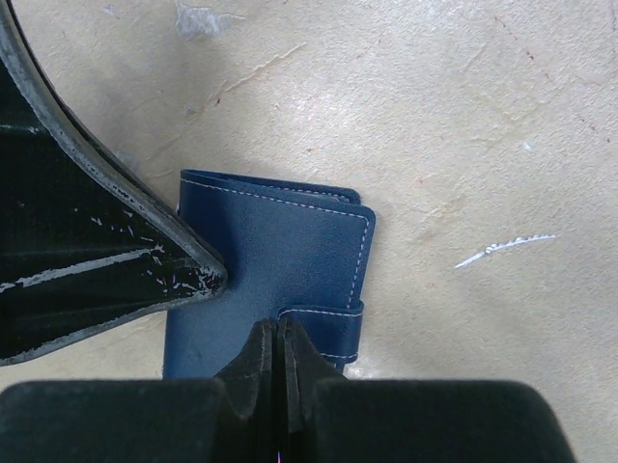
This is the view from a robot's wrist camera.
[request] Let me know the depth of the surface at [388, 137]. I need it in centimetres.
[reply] 16.0 centimetres
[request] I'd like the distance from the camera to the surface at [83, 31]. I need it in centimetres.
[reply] 17.6 centimetres
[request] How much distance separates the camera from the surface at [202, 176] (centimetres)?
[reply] 16.2 centimetres
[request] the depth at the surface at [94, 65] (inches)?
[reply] 7.0 inches
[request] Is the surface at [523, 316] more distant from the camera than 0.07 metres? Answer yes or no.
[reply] Yes
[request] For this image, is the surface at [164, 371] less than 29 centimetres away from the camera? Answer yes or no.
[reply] Yes
